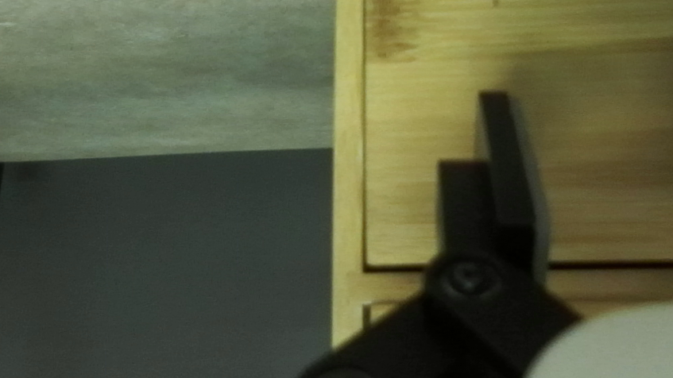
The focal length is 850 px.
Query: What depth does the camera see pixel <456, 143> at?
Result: 177 millimetres
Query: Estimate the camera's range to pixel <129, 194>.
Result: 586 millimetres
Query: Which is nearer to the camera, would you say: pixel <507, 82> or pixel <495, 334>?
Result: pixel <495, 334>
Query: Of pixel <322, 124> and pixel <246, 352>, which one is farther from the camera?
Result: pixel <246, 352>
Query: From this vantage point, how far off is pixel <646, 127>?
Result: 169 millimetres
